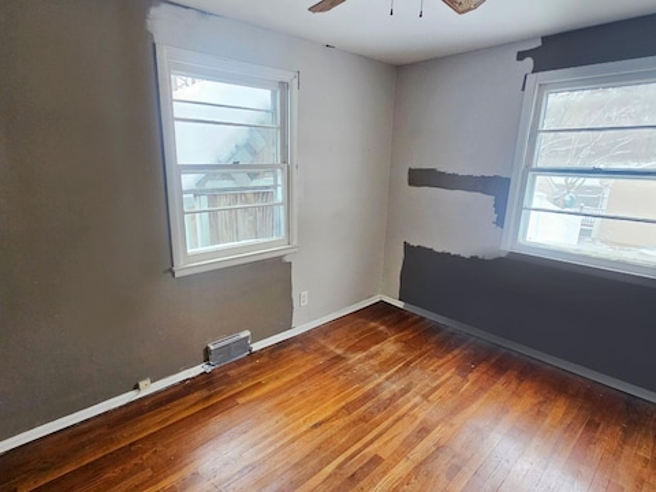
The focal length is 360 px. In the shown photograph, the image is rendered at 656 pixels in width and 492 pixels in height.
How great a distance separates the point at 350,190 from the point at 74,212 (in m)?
2.07

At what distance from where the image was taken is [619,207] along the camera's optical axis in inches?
92.1

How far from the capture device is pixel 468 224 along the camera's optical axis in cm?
301

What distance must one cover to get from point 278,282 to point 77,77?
5.82 feet

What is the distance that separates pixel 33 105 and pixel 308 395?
2.11m

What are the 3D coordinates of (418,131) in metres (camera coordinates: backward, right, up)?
(-3.19, 0.79, 1.01)

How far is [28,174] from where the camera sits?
1567 millimetres

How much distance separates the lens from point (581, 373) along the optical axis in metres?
2.59

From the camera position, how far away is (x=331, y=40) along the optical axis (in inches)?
99.5

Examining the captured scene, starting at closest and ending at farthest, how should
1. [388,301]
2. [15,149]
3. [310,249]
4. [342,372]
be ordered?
[15,149] < [342,372] < [310,249] < [388,301]

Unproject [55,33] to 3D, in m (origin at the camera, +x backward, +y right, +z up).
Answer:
(-1.55, -1.25, 0.97)

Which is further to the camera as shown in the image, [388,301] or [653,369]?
[388,301]

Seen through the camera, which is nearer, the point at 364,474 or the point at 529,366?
the point at 364,474

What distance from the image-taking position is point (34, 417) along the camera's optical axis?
1768mm

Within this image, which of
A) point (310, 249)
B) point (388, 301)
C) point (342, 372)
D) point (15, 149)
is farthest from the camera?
point (388, 301)

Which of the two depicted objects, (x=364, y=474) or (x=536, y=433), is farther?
(x=536, y=433)

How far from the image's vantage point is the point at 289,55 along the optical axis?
2443 millimetres

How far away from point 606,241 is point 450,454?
5.63ft

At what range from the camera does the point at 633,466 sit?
72.0 inches

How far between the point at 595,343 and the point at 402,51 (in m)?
2.49

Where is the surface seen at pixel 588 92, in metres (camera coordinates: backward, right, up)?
(-2.39, 1.66, 0.99)

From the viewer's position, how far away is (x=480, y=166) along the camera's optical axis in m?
2.85

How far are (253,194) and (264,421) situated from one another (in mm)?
1455
